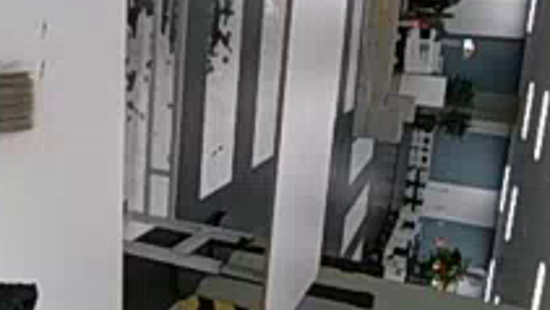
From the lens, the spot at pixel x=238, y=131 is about 3137 millimeters away.
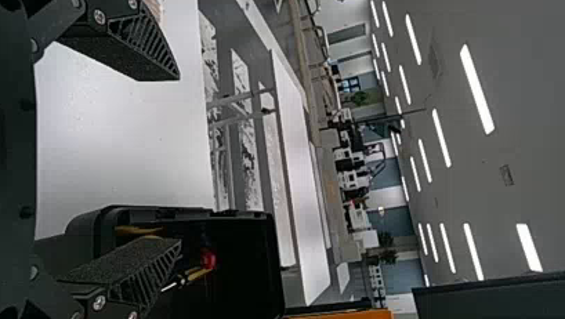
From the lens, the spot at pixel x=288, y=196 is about 1292 millimeters away.
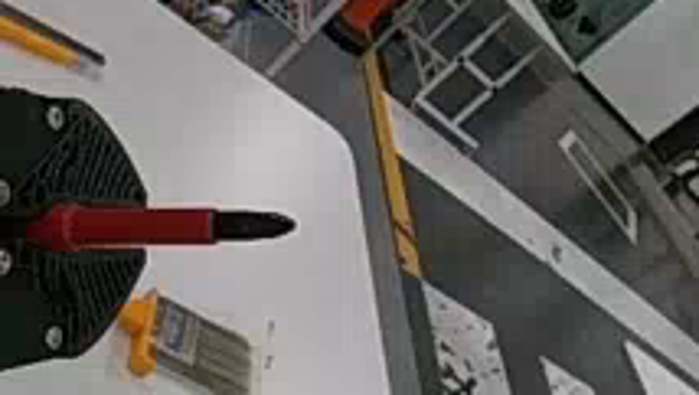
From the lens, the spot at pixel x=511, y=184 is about 4229 millimeters away.
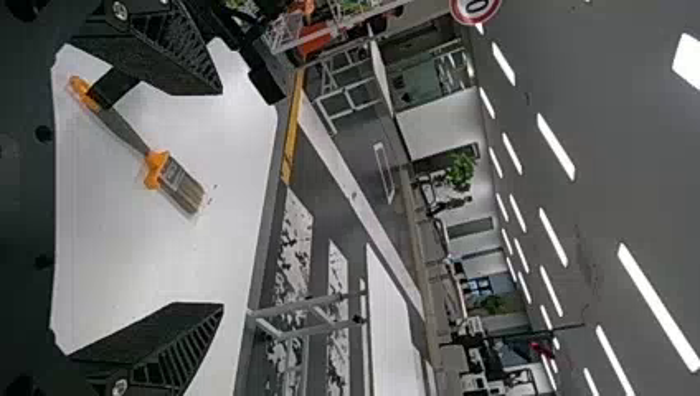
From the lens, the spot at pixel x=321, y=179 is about 3382 millimeters away.
